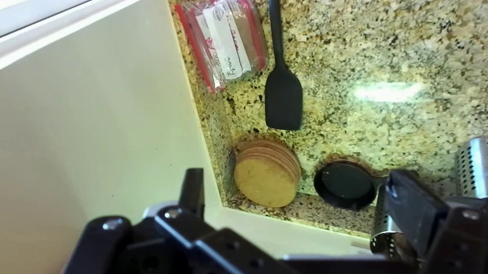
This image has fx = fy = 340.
Exceeds 200mm in width: the black pan?
A. Yes
B. No
=> B. No
From the camera's point of view, is the spatula or the counter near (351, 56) farther away?
A. the counter
B. the spatula
=> B. the spatula
Given the black pan and the plastic bag, return the one closer to the camera.
A. the plastic bag
B. the black pan
=> A. the plastic bag
